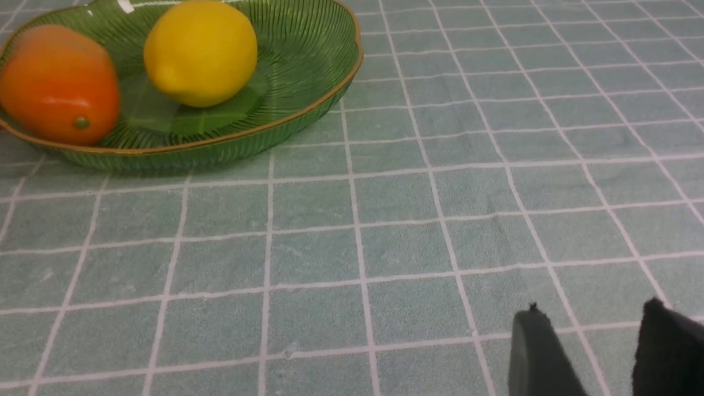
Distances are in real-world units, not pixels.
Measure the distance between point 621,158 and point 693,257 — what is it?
8.6 cm

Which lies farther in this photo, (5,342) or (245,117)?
(245,117)

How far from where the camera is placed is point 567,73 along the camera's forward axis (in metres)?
0.431

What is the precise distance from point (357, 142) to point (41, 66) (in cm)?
19.0

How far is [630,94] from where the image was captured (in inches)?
15.90

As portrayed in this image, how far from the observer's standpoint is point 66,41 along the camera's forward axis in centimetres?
35.9

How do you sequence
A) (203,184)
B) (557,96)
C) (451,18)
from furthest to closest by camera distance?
(451,18), (557,96), (203,184)

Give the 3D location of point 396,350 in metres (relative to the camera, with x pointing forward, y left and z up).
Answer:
(0.248, -0.020, -0.069)

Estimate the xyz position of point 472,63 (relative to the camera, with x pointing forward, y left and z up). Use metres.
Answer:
(0.449, -0.097, 0.108)

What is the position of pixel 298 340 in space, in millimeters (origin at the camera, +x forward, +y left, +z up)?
(254, 24, -65)

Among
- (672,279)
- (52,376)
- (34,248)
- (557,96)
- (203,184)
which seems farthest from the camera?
(557,96)

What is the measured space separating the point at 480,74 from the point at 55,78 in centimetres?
28.9

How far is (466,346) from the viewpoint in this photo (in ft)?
0.813

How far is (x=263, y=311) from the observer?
26.7 centimetres

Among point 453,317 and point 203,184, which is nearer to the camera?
point 453,317

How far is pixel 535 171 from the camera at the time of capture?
341mm

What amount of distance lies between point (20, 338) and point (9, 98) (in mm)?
149

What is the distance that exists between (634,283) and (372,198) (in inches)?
5.77

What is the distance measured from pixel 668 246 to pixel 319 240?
0.609 feet

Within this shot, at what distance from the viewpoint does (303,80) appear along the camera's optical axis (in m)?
0.431

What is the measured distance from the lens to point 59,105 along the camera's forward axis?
329 millimetres

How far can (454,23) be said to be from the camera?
1.662 feet

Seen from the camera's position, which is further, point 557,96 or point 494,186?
point 557,96
